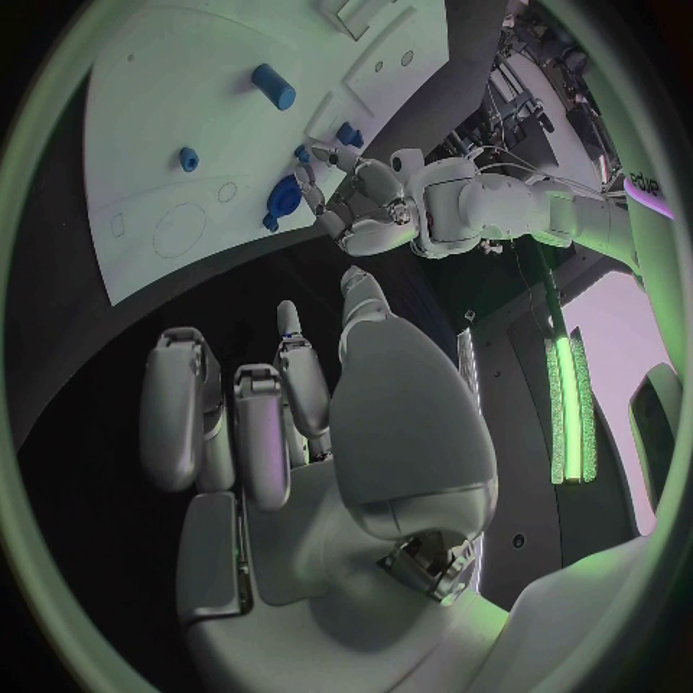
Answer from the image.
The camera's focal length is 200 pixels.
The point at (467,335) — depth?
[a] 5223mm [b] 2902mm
b
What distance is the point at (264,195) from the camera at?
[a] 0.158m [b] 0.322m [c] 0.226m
c
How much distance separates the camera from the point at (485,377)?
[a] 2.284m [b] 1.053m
a
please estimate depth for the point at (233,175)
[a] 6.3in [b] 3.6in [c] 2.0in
a
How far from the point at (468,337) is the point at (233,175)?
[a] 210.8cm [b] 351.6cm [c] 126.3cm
b
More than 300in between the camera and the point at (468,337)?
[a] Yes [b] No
b
